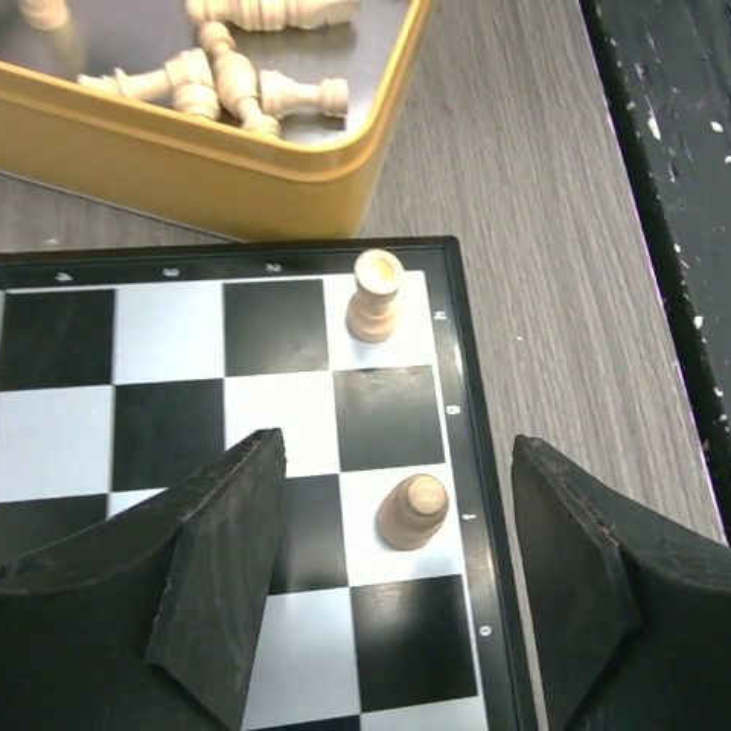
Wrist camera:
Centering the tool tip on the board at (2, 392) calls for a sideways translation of 11.2 centimetres to the left.
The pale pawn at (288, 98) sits 14.7 centimetres from the gripper's fingertips.
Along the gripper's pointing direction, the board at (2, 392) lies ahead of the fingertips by 3.3 centimetres.
